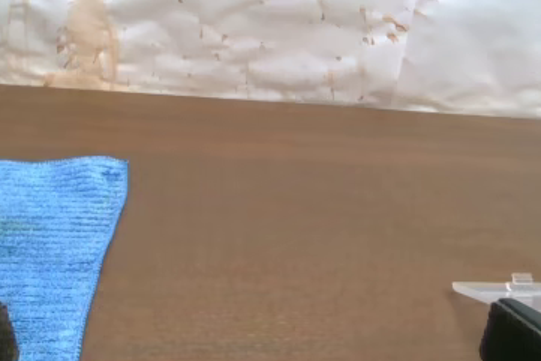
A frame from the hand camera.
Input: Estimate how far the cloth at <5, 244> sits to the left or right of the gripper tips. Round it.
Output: 0.18 m left to line up with the cloth at <5, 244>.
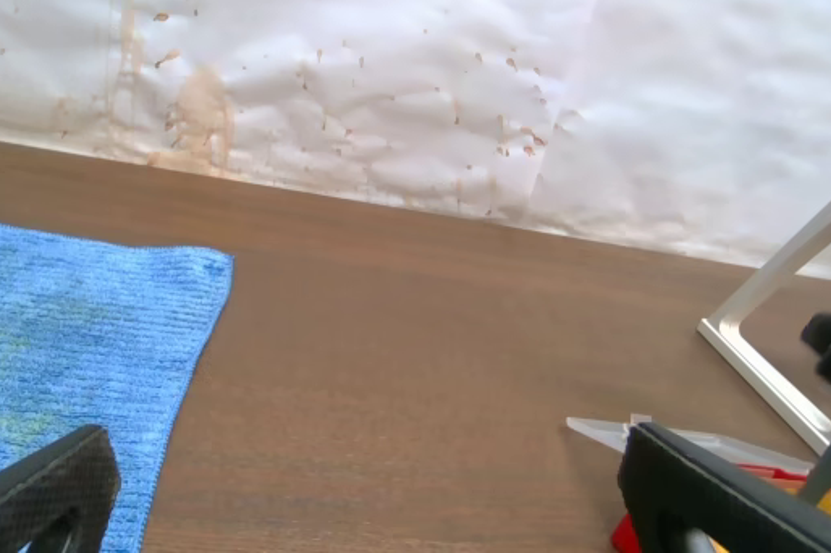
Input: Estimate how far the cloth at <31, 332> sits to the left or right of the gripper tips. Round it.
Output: 0.22 m left to line up with the cloth at <31, 332>.
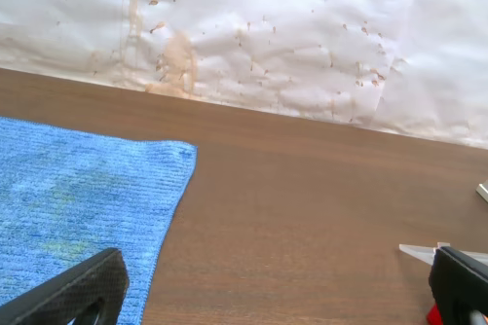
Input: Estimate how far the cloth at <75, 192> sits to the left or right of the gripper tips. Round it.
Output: 0.22 m left to line up with the cloth at <75, 192>.
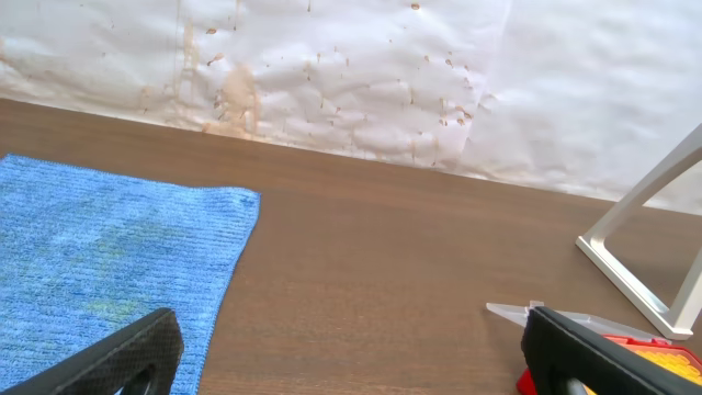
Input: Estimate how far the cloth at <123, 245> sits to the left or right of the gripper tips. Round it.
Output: 0.22 m left to line up with the cloth at <123, 245>.
